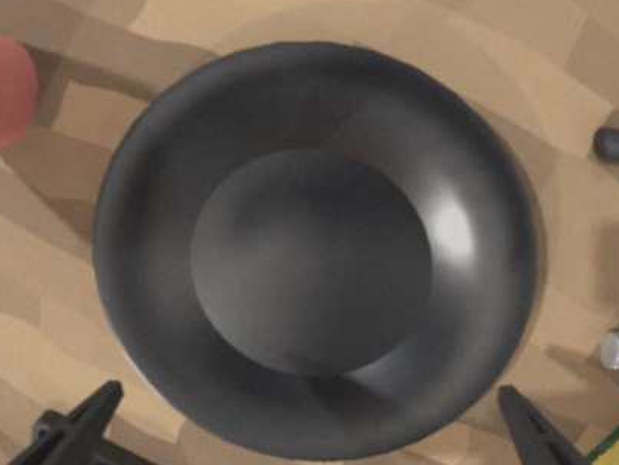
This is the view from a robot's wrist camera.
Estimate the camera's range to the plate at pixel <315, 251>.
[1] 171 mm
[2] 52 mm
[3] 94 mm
[1]
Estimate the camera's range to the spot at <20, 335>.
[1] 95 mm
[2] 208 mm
[2]
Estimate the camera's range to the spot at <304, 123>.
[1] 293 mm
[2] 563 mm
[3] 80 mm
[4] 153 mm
[4]
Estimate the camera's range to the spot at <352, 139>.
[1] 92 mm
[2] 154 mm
[2]
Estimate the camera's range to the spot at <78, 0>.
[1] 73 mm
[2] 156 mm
[2]
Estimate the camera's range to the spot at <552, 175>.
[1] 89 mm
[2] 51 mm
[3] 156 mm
[3]
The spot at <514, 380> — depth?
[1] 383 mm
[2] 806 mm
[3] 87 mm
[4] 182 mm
[4]
